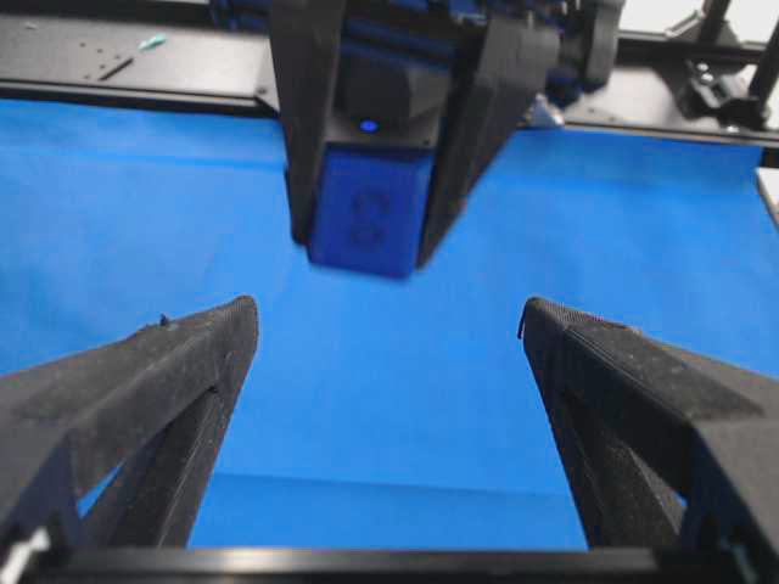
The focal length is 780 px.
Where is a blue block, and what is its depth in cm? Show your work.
Pixel: (371, 200)
Endpoints: (359, 270), (380, 151)
Span in pixels = √((380 − 359)² + (270 − 151)²) = 121 px
True span ≈ 3.3 cm
Depth = focal length × true span / span in pixels = 780 × 3.3 / 121 = 21.3 cm
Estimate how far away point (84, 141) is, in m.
0.605
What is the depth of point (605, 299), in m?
0.533
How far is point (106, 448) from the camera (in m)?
0.098
